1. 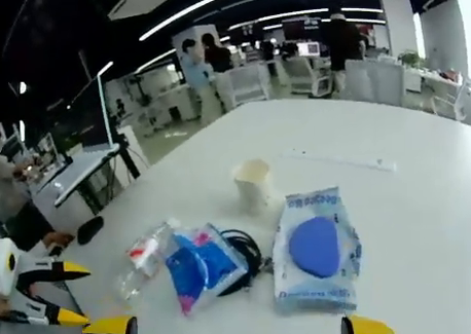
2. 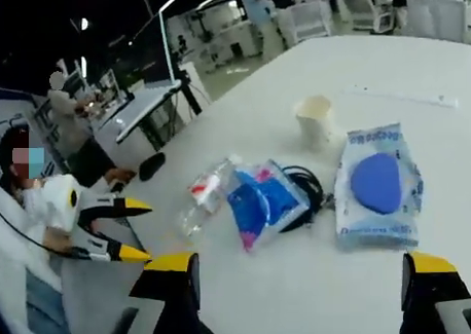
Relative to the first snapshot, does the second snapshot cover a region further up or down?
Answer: Down
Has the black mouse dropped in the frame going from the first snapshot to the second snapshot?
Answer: No
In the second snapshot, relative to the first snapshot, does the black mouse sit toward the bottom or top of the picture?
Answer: Top
